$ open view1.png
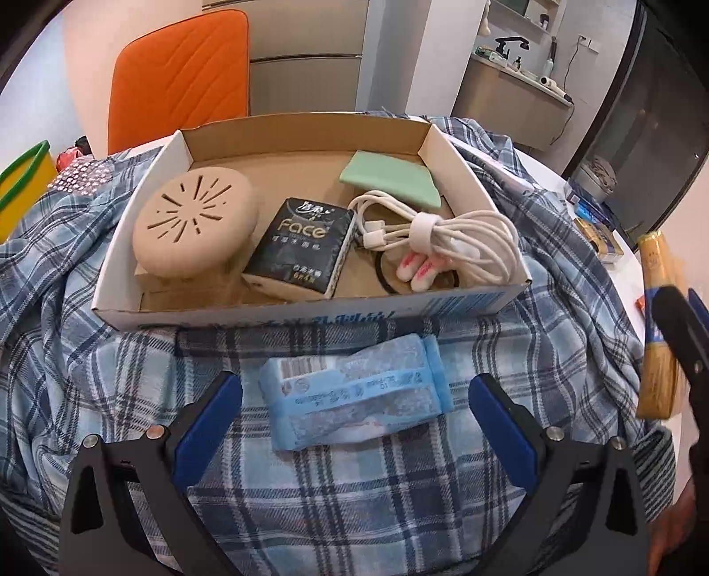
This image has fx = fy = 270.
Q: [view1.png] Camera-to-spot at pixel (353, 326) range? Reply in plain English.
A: The camera sees the spot at pixel (353, 326) at a depth of 13 cm.
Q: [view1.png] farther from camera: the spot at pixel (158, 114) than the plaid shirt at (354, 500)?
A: Yes
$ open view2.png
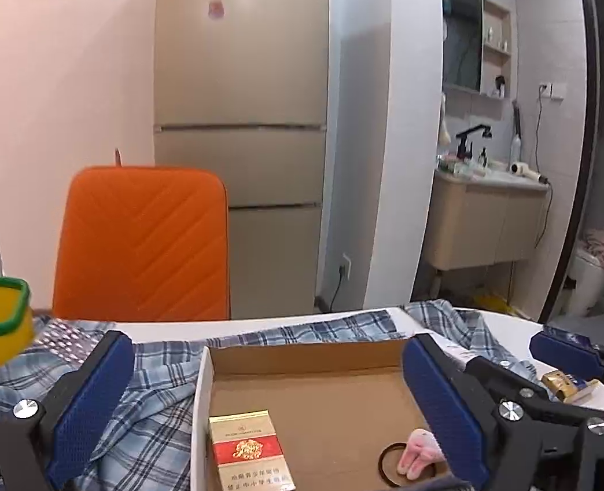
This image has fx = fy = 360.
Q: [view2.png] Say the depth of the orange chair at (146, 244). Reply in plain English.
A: Looking through the camera, the orange chair at (146, 244) is about 61 cm away.
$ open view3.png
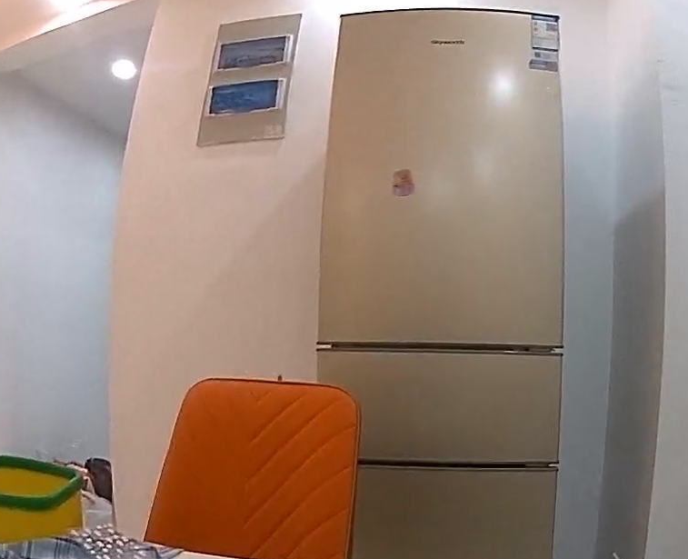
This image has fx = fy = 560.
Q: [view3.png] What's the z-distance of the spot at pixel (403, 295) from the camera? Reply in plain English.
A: From where the picture was taken, the spot at pixel (403, 295) is about 118 cm away.
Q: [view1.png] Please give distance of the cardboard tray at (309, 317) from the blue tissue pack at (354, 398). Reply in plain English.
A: Taking depth into account, the cardboard tray at (309, 317) and the blue tissue pack at (354, 398) are 4 cm apart.
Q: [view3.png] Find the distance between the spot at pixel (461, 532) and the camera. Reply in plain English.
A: The distance from the camera to the spot at pixel (461, 532) is 108 cm.
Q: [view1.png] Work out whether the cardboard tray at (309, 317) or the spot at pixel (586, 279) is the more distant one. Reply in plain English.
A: Of the cardboard tray at (309, 317) and the spot at pixel (586, 279), the one farther from the camera is the spot at pixel (586, 279).
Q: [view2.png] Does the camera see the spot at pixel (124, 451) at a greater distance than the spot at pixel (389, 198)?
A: No
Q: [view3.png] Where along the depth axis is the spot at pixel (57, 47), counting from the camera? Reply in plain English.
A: Measured from the camera, the spot at pixel (57, 47) is 247 cm away.
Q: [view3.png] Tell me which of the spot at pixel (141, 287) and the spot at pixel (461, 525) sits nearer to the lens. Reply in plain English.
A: Comparing how far the spot at pixel (141, 287) and the spot at pixel (461, 525) are from the camera, the nearer is the spot at pixel (461, 525).
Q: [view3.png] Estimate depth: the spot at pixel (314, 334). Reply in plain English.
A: The scene depth at the spot at pixel (314, 334) is 173 cm.
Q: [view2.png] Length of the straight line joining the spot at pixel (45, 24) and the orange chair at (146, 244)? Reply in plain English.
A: Between the spot at pixel (45, 24) and the orange chair at (146, 244), the distance is 132 cm.
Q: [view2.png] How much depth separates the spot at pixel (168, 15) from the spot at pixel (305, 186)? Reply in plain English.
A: The range offset of the spot at pixel (305, 186) beyond the spot at pixel (168, 15) is 31 cm.
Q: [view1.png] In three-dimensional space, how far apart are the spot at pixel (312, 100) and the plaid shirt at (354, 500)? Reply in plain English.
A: Going straight from the spot at pixel (312, 100) to the plaid shirt at (354, 500) covers 105 cm.
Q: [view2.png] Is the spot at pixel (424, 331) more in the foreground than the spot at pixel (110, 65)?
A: Yes
